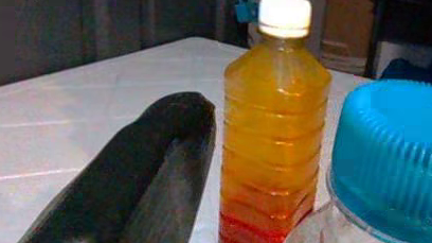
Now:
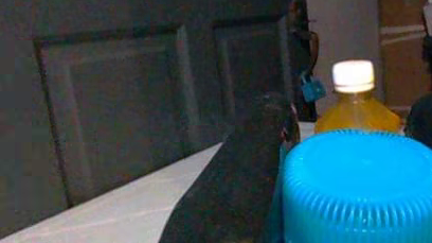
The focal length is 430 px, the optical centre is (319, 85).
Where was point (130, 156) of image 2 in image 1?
[12, 52]
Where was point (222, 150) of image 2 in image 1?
on the gripper
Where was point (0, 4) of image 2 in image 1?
out of view
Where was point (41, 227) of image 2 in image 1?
out of view
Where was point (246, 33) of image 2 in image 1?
out of view
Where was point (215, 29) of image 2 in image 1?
out of view
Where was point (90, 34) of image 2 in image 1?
out of view
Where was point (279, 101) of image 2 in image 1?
on the gripper
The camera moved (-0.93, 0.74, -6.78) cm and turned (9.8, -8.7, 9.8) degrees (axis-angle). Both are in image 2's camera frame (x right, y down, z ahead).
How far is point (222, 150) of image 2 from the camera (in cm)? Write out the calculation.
Match in image 1: it moves with the camera, so can't triangulate
Estimated depth ≈ 7.5 cm
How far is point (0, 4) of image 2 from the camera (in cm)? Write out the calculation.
Match in image 1: out of view, so can't triangulate
Estimated depth ≈ 52.2 cm
